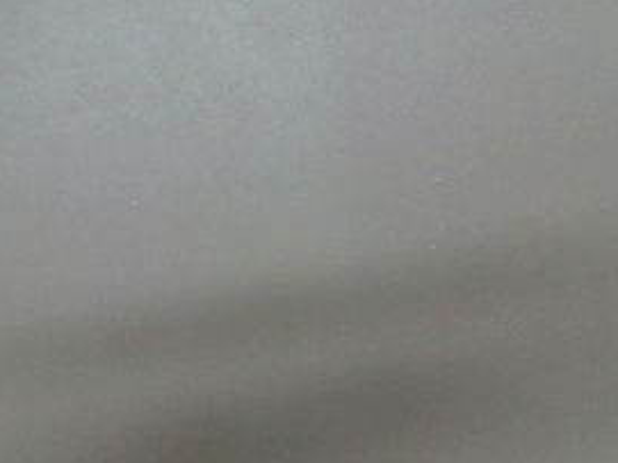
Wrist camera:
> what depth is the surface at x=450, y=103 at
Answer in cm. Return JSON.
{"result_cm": 57.4}
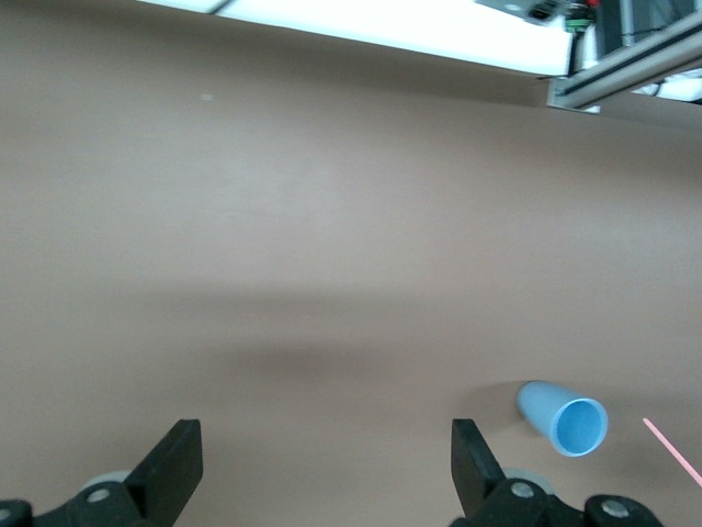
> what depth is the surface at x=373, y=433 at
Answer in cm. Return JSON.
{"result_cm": 62.0}
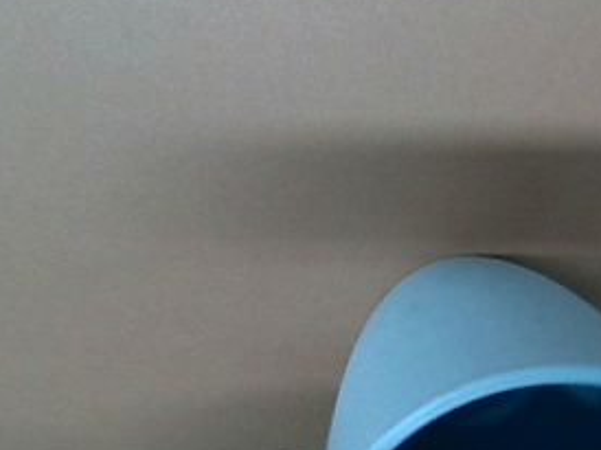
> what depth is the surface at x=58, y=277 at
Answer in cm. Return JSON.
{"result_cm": 24.6}
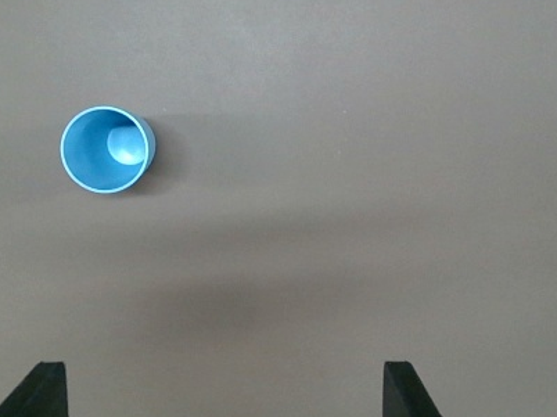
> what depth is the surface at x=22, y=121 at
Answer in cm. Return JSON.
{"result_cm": 56.5}
